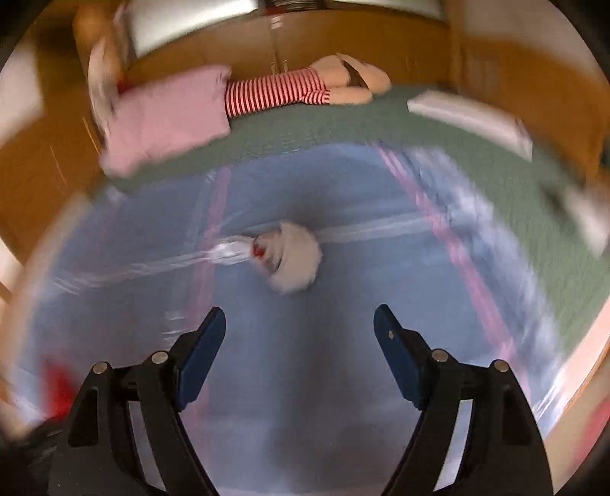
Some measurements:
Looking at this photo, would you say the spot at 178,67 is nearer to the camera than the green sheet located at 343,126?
Nope.
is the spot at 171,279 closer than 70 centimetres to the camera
Yep.
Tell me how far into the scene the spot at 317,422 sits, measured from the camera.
16.6 centimetres.
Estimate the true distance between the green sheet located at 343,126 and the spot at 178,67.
101.5 centimetres.
